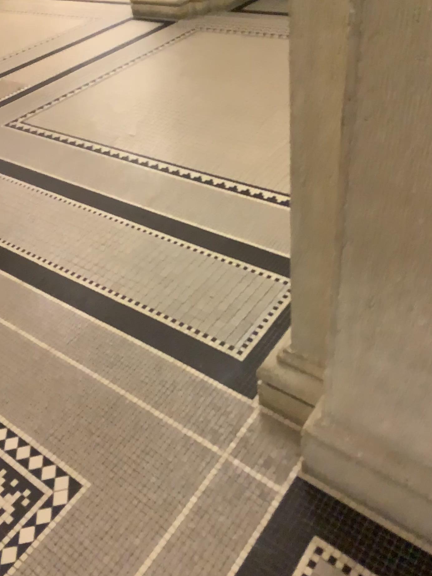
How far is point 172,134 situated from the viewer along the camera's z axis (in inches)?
126

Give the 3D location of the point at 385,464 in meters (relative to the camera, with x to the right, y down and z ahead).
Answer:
(0.41, 0.43, 1.20)

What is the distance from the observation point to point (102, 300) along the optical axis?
2.10 meters

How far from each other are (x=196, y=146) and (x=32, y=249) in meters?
1.21

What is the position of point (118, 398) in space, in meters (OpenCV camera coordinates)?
(-0.34, 0.39, 1.71)

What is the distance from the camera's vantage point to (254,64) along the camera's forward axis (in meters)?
4.06

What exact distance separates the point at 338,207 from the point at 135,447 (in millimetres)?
1080

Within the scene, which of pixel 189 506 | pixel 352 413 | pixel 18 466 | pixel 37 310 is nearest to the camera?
pixel 352 413

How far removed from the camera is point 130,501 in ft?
4.72

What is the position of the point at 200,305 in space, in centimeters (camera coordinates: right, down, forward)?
(-6, 7, 201)

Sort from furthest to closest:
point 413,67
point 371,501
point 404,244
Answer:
1. point 371,501
2. point 404,244
3. point 413,67

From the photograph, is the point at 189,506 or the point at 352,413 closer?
the point at 352,413

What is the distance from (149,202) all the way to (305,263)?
1.58m

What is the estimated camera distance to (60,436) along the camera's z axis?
1.62 m

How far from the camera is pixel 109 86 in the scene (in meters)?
4.07

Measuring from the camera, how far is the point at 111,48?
488 centimetres

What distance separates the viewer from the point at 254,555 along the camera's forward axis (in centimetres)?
130

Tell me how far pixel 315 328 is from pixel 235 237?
1035mm

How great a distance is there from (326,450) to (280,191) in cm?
157

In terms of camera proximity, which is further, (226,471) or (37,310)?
(37,310)

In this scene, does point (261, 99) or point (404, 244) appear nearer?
point (404, 244)

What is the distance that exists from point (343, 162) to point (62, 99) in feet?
12.2

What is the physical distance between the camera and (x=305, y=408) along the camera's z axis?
59.1 inches
